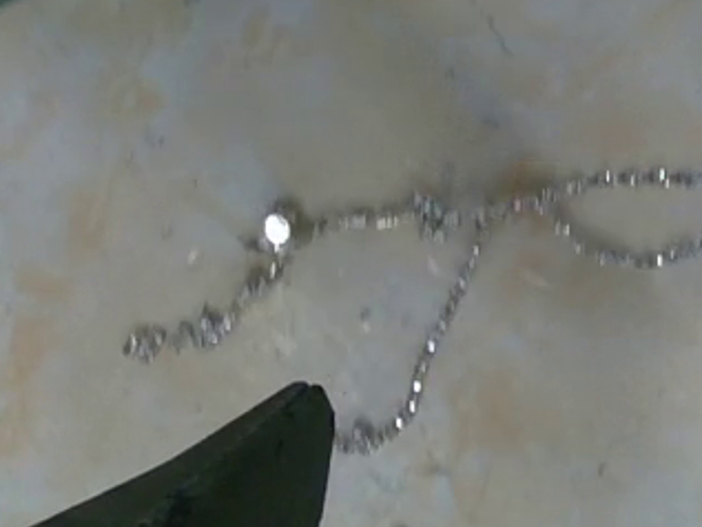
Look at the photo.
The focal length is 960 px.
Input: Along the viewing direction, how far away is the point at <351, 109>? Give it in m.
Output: 0.190 m
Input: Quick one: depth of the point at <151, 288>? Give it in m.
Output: 0.212 m
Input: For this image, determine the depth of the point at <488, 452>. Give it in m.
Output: 0.206 m
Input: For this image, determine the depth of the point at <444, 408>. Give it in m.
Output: 0.205 m
